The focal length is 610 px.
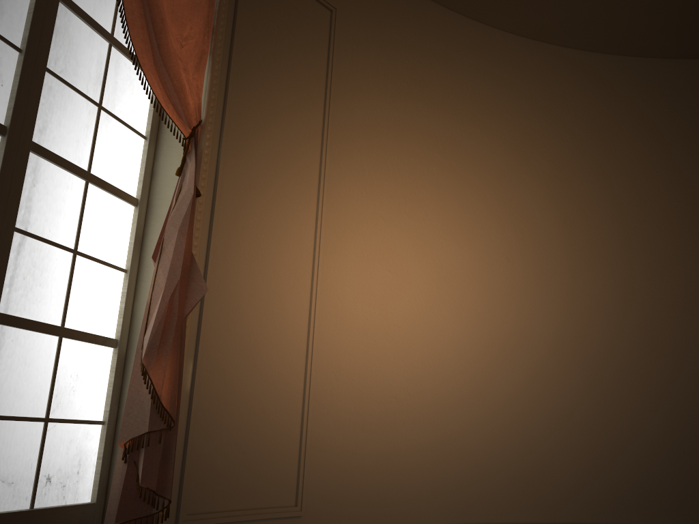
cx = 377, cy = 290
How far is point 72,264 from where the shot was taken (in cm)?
230

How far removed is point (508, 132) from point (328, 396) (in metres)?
2.31

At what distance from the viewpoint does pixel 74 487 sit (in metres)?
2.28

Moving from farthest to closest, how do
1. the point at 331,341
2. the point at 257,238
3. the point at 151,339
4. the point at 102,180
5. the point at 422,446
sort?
the point at 422,446 > the point at 331,341 > the point at 257,238 > the point at 102,180 > the point at 151,339

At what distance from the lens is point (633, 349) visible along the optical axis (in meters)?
4.08

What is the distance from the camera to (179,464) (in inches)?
94.8

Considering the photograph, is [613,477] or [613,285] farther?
[613,285]

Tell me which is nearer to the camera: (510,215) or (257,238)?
(257,238)

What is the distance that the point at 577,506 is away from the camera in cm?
377

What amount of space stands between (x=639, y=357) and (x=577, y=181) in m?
1.30

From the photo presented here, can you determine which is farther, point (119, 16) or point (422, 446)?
point (422, 446)

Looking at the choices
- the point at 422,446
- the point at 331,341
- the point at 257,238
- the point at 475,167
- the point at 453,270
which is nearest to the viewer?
the point at 257,238

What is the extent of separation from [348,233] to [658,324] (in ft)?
7.50

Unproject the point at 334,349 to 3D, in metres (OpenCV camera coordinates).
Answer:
(-0.23, 0.31, 3.18)

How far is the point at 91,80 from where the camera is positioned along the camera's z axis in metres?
2.43

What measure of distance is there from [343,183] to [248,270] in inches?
34.0

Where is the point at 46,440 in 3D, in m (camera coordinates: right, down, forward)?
(-1.18, 0.54, 2.16)

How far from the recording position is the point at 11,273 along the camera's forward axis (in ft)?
6.76

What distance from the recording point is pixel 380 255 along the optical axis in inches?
138

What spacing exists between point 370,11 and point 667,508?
3.65m

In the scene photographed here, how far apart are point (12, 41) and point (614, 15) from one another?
3735mm

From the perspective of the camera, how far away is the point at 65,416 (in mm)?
2246

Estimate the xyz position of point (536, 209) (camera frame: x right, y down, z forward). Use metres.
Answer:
(1.10, -0.56, 4.17)
